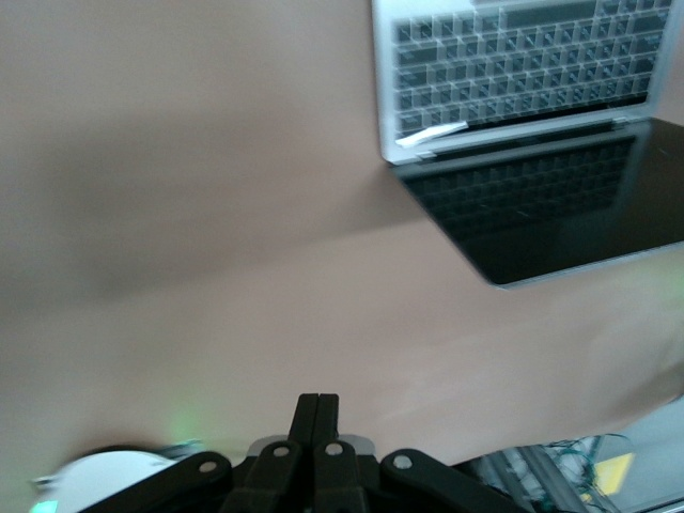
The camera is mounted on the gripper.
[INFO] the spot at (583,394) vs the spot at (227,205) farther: spot at (583,394)
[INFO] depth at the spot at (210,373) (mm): 488
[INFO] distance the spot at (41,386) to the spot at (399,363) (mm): 416
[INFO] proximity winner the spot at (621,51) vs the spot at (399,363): spot at (621,51)
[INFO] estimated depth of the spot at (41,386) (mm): 443
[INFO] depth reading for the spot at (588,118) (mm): 425
